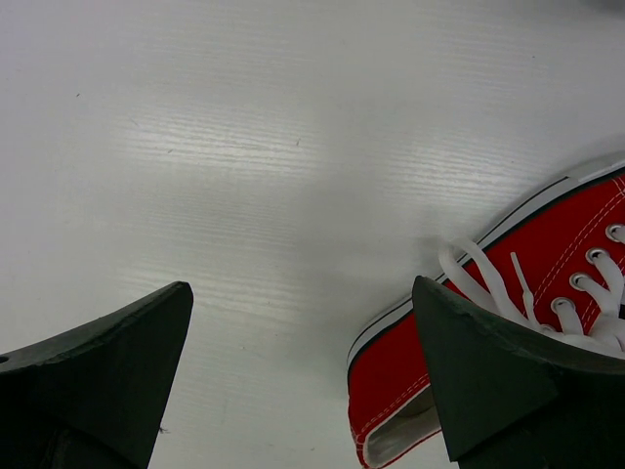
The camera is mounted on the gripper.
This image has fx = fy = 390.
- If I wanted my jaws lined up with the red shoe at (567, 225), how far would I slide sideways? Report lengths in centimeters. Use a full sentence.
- To be in line with the red shoe at (567, 225), the fingertips should slide 13.7 centimeters right.
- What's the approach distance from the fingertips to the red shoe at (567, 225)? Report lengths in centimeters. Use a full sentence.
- In the gripper's forward direction, the gap from the tips to the red shoe at (567, 225) measures 5.0 centimeters.
